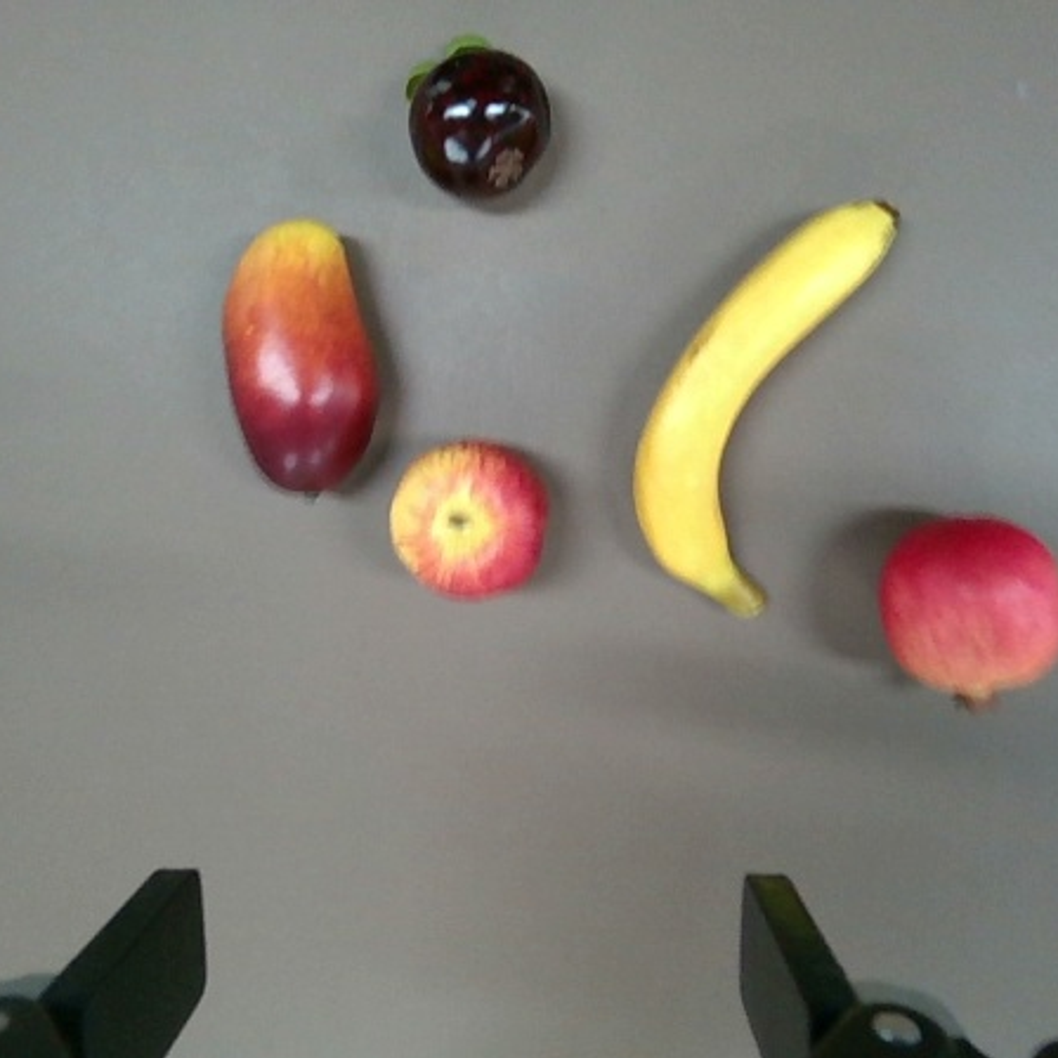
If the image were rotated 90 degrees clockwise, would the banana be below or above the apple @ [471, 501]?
below
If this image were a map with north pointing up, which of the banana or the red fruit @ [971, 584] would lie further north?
the banana
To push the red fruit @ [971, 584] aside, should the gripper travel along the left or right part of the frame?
right
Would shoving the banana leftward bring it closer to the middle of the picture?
yes
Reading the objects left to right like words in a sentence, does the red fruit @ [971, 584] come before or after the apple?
after
